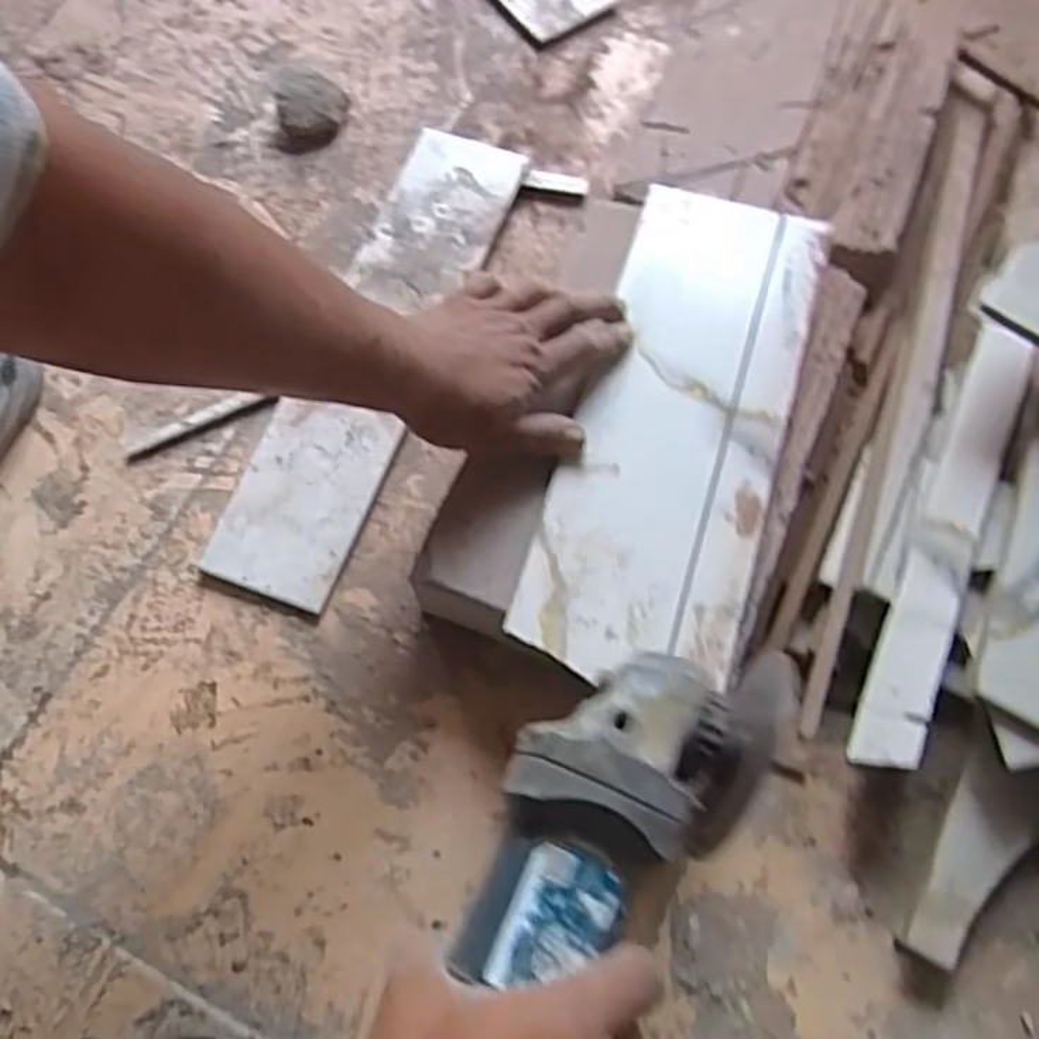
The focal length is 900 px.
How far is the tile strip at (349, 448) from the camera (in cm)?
66.3
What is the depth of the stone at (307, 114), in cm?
74.7
